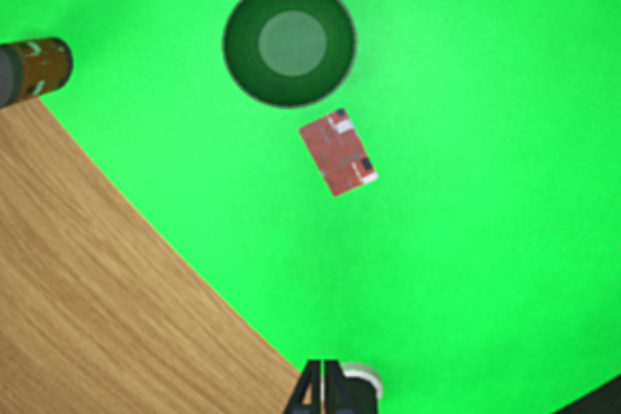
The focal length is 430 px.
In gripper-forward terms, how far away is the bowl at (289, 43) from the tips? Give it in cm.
31.6 centimeters.
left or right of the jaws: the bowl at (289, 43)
Left.
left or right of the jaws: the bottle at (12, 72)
Left.
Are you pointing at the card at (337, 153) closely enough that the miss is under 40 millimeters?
Yes.
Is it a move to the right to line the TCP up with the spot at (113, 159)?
No.
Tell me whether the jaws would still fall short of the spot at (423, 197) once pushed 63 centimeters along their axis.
No.
